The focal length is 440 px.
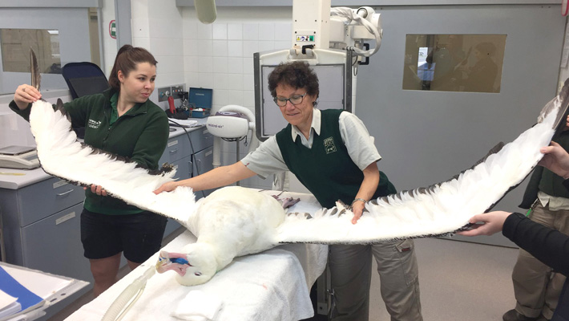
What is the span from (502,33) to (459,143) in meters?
0.96

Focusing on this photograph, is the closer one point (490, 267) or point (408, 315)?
point (408, 315)

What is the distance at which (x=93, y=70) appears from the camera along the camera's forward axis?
355 centimetres

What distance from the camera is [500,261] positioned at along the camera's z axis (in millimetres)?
3623

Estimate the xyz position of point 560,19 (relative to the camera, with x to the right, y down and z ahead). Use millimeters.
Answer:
(2151, -1096, 3418)

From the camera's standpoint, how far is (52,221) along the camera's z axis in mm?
2598

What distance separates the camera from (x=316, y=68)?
2.46 m

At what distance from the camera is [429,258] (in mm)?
3629

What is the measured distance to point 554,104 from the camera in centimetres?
128

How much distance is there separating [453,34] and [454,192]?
2.67 meters

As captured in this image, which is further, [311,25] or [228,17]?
[228,17]

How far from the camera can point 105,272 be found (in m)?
2.11

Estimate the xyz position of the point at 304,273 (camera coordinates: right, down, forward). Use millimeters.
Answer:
(74, 422, 1646)

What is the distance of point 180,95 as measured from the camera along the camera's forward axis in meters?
4.54

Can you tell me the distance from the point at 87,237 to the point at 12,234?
2.38ft

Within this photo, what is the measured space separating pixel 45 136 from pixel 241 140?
7.82 ft

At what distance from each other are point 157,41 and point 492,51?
2.99 m

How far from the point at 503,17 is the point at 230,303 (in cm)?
336

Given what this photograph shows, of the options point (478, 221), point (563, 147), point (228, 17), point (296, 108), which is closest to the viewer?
point (478, 221)

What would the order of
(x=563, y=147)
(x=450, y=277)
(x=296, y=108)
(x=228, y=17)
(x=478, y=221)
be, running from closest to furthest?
(x=478, y=221) < (x=296, y=108) < (x=563, y=147) < (x=450, y=277) < (x=228, y=17)

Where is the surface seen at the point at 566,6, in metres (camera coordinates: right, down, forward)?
(2.06, -1.13, 3.21)

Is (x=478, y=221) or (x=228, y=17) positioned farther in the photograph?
(x=228, y=17)

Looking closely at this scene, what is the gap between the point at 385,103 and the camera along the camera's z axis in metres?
3.97
